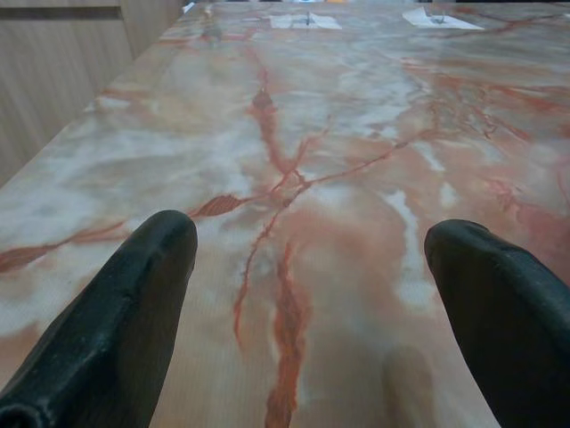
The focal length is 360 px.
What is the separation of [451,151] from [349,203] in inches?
3.61

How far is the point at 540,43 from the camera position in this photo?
466 millimetres

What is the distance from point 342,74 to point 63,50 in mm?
682

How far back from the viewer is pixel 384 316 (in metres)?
0.127

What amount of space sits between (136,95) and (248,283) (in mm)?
230

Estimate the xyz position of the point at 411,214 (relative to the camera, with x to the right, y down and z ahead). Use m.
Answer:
(0.059, 0.003, 0.174)

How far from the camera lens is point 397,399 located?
0.341ft

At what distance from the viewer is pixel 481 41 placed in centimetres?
47.2

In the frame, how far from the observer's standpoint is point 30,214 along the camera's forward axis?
17.2cm

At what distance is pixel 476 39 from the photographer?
18.94 inches

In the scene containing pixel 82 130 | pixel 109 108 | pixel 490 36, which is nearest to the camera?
pixel 82 130

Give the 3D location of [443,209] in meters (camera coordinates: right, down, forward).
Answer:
(0.077, 0.000, 0.178)

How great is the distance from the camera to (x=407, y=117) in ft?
0.878

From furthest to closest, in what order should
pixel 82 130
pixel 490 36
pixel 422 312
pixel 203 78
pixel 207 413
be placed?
1. pixel 490 36
2. pixel 203 78
3. pixel 82 130
4. pixel 422 312
5. pixel 207 413

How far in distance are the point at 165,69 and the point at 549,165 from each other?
33.1 centimetres

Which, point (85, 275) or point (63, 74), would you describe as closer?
point (85, 275)

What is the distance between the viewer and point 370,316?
0.127m

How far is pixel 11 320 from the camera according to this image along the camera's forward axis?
0.125 meters

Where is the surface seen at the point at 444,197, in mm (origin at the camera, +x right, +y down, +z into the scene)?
(81, -6, 186)

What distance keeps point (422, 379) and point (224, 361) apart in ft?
0.200

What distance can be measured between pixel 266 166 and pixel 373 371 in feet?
0.424

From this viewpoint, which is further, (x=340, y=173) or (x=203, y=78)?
(x=203, y=78)

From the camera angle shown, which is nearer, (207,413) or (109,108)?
(207,413)
